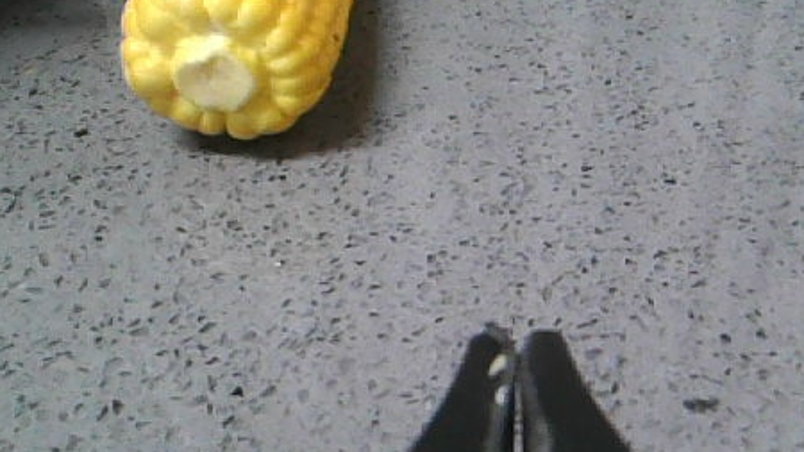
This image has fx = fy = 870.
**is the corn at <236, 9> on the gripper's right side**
No

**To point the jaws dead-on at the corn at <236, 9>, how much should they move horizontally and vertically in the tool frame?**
Left 6.2 centimetres, up 3.3 centimetres.

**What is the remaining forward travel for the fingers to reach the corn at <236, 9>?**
Approximately 9.8 centimetres.

